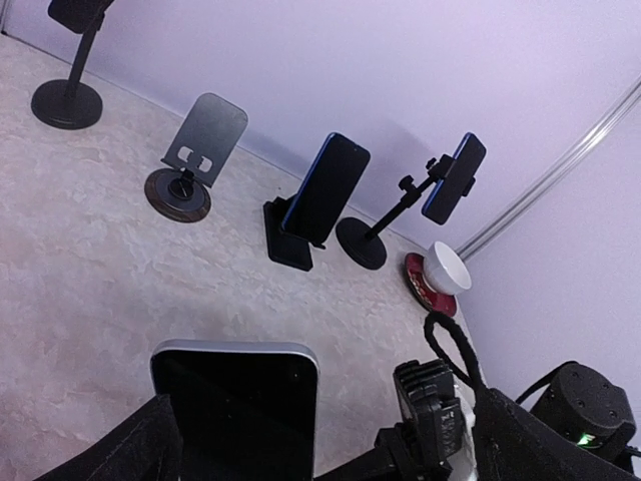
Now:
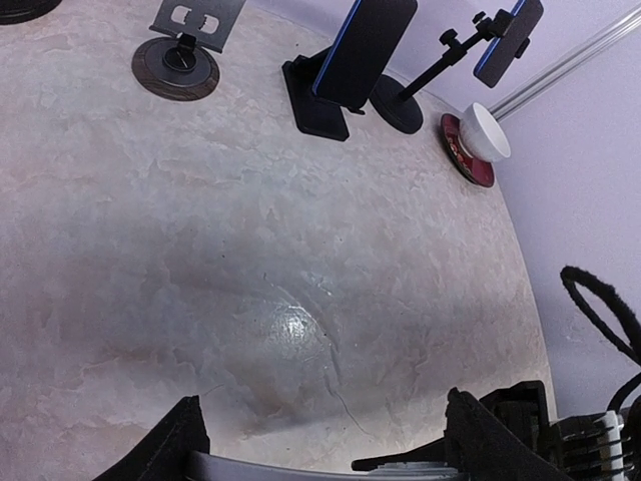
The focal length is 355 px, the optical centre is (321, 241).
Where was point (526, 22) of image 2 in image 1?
[468, 163]
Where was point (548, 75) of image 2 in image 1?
[511, 211]
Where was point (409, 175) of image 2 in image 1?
[366, 304]
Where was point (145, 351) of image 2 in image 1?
[118, 393]
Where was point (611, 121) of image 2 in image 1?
[569, 244]
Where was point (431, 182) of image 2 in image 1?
[388, 311]
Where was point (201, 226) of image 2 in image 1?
[179, 316]
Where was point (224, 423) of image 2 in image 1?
hidden
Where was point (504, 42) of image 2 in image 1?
[447, 183]
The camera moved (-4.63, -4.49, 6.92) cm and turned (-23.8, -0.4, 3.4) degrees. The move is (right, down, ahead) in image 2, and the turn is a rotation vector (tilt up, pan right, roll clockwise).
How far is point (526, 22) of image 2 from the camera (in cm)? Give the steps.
In image 1: (468, 163)
Lens distortion: too large to triangulate
Depth ≈ 33.8 cm
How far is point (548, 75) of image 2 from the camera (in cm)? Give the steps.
In image 1: (511, 211)
Lens distortion: too large to triangulate
Depth ≈ 62.7 cm
